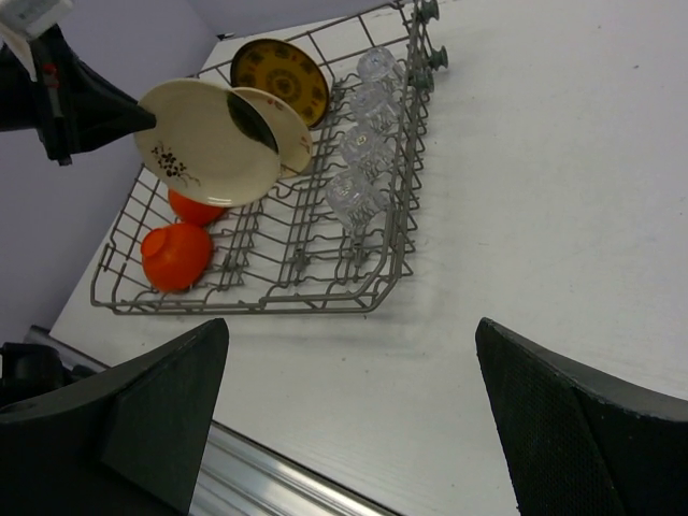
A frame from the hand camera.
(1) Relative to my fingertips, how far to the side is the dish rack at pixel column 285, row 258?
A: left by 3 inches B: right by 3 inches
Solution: A
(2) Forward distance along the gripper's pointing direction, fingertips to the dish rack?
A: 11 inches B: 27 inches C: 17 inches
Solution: A
